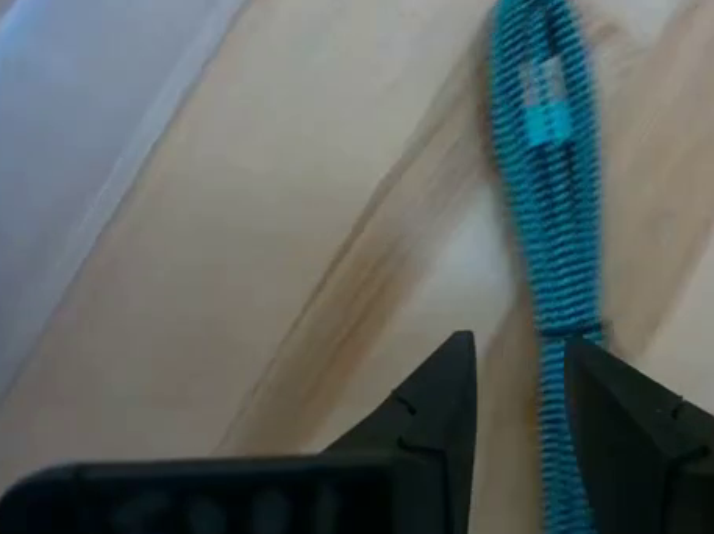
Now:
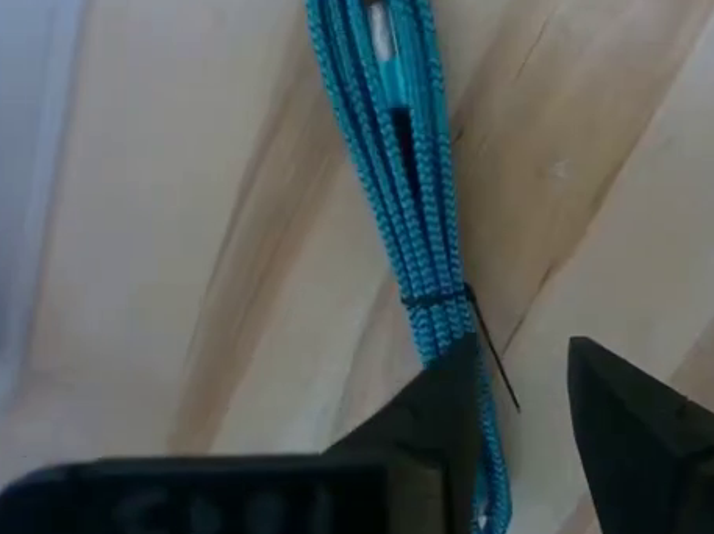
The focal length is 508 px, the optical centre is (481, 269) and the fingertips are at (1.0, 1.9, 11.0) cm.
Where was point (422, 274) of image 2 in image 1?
[563, 304]
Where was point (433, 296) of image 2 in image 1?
[572, 329]
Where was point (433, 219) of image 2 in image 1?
[581, 247]
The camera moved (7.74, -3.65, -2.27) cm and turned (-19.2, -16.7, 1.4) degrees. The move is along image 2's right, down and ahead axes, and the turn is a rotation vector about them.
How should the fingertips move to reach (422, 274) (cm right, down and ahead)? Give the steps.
Match in image 1: (563, 304)
Lens distortion: small
Without the rotation = (563, 304) rotated by (19.2, 16.7, -1.4) degrees = (734, 120)
Disparity in x = 734 − 422 = 312 px
Pixels from centre = 734 − 481 = 253 px
Depth = (focal length × move right − pixels from centre × move ahead) / disparity = (508 × 7.74 − 253 × (-2.27)) / 312 = (3931.92 − (-574.31)) / 312 = 4506.23 / 312 = 14.4 cm
Right of the camera = (x − centre x) × depth / focal length = (422 − 481) × 14.4 / 508 = -1.7 cm
Down from the camera = (y − centre y) × depth / focal length = (274 − 269) × 14.4 / 508 = 0.1 cm
From the fingertips = (right, down, depth) − fingertips = (-1.7, 0.1, 14.4) − (1.0, 1.9, 11.0) = (-2.7, -1.8, 3.4) cm
Between the fingers? no
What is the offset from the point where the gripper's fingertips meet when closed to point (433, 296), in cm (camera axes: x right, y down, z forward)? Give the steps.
Match in image 1: (572, 329)
Lens distortion: small
Without the rotation = (572, 329) rotated by (19.2, 16.7, -1.4) degrees = (743, 148)
Disparity in x = 743 − 433 = 310 px
Pixels from centre = 743 − 481 = 262 px
Depth = (focal length × move right − pixels from centre × move ahead) / disparity = (508 × 7.74 − 262 × (-2.27)) / 310 = (3931.92 − (-594.74)) / 310 = 4526.66 / 310 = 14.6 cm
Right of the camera = (x − centre x) × depth / focal length = (433 − 481) × 14.6 / 508 = -1.4 cm
Down from the camera = (y − centre y) × depth / focal length = (296 − 269) × 14.6 / 508 = 0.8 cm
From the fingertips = (right, down, depth) − fingertips = (-1.4, 0.8, 14.6) − (1.0, 1.9, 11.0) = (-2.4, -1.1, 3.6) cm
Between the fingers? no
